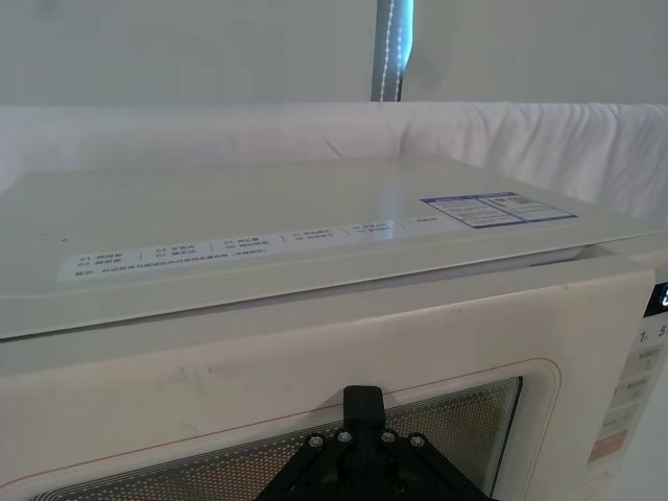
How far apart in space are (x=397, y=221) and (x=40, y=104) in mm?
576

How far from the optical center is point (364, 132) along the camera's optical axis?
18.26 inches

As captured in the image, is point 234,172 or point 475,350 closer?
point 475,350

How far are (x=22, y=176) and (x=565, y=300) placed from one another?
16.55 inches

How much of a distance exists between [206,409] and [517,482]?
0.199 meters

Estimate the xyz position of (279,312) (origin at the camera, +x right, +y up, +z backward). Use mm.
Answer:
(-24, -26, -173)

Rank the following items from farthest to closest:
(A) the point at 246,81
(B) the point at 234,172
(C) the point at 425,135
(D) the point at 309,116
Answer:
(A) the point at 246,81 → (C) the point at 425,135 → (D) the point at 309,116 → (B) the point at 234,172

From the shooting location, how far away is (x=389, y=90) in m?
0.701

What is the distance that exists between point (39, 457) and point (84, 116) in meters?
0.321

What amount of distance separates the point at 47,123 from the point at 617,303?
0.451 m

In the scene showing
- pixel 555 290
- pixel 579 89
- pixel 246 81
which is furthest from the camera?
pixel 579 89

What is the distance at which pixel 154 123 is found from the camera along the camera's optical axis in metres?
0.386

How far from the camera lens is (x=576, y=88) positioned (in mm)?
819

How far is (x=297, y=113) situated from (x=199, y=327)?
1.063 ft

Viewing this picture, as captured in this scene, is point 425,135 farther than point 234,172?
Yes

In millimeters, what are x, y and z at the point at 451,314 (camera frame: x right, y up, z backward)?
(50, -28, -181)

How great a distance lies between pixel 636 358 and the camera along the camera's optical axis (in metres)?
0.273

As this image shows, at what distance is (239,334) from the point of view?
164 mm

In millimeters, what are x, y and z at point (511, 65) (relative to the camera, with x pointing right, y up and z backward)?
(328, 348, -766)

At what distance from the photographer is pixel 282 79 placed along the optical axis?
2.164ft

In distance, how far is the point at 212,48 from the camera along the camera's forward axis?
0.614 meters

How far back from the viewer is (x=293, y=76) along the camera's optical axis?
66.2cm

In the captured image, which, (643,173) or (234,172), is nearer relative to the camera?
(234,172)
